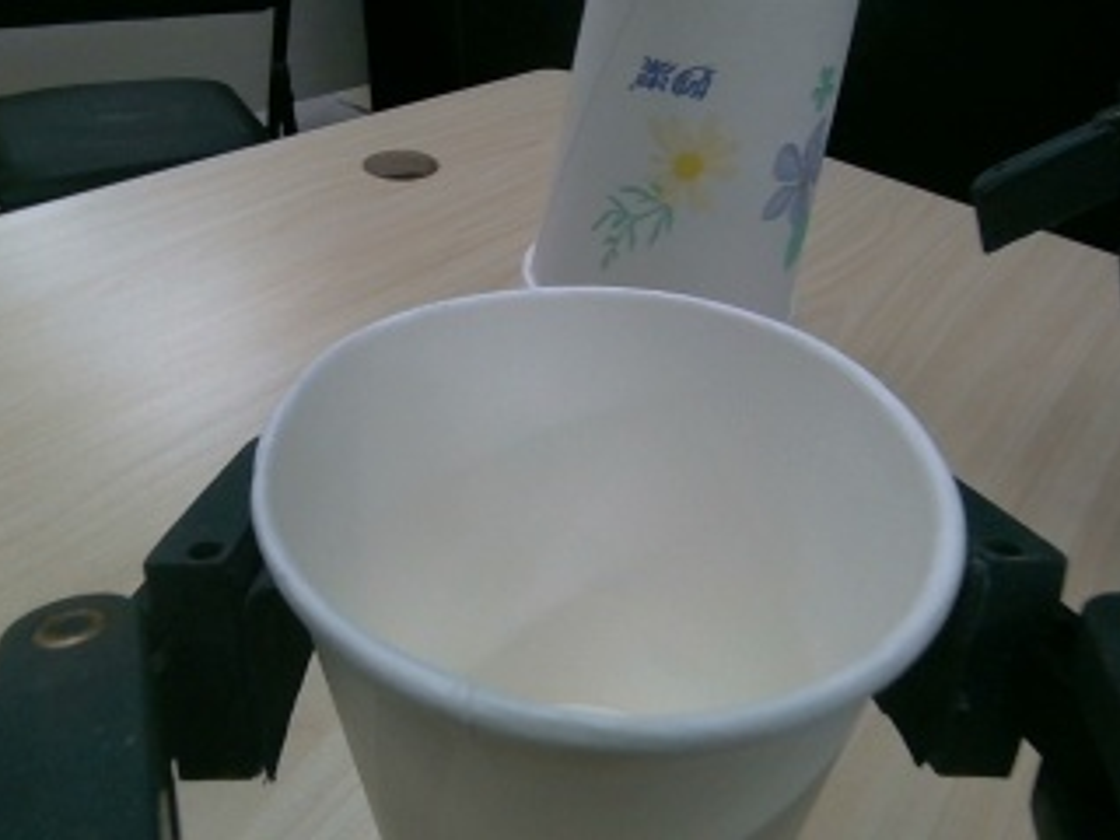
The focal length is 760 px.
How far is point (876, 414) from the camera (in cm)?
8.0
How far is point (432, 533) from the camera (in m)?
0.102
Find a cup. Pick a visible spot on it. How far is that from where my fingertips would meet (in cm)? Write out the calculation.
Where the fingertips would meet: pixel (559, 471), depth ~ 11.4 cm
Cup: pixel (610, 516), depth ~ 11.2 cm
Ahead = object depth - fingertip depth = 11.2 - 11.4 = -0.2 cm
Right of the fingertips ~ 0.7 cm
Down from the fingertips ~ 0.7 cm
Straight-line distance = sqrt(ahead**2 + right**2 + down**2) = sqrt((-0.2)**2 + 0.7**2 + 0.7**2) = 1.0 cm
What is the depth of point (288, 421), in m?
0.078
